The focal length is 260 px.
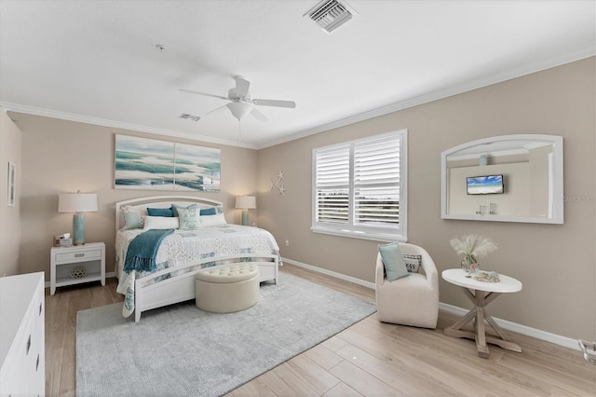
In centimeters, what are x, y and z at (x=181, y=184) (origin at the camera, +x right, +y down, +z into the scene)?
(-233, -29, 521)

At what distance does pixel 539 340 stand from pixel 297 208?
383cm

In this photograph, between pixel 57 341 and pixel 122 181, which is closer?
pixel 57 341

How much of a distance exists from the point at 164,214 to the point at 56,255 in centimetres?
148

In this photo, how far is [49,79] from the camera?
2.92 metres

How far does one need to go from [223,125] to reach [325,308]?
138 inches

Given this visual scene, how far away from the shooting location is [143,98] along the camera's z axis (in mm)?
3471

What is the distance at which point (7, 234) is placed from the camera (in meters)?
3.08

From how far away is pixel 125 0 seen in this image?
178 cm

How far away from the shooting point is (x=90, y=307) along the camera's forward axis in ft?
10.6

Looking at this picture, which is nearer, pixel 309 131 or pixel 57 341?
pixel 57 341

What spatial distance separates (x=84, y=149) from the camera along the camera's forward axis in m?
4.28

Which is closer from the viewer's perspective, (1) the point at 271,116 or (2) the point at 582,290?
(2) the point at 582,290

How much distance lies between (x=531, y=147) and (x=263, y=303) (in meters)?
3.42

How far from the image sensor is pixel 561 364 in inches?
85.4

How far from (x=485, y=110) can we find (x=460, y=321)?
7.44ft

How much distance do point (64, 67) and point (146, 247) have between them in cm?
202

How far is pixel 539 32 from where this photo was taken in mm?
2119

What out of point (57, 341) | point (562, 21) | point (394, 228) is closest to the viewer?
point (562, 21)

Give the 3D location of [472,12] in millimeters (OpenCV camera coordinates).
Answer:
(1269, -1350, 1900)

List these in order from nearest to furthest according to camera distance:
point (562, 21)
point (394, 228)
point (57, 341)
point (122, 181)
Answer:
point (562, 21) → point (57, 341) → point (394, 228) → point (122, 181)

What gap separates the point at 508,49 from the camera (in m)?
2.36

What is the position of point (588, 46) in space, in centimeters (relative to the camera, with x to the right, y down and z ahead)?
(254, -134, 229)
